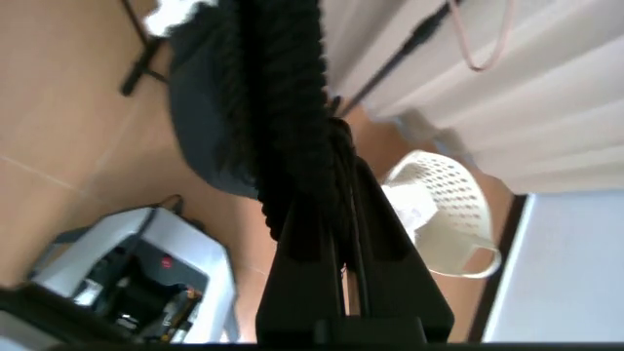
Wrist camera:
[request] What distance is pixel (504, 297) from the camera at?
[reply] 1.32m.
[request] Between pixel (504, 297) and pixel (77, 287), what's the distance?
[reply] 1.54m.
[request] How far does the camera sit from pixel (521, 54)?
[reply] 0.79m.
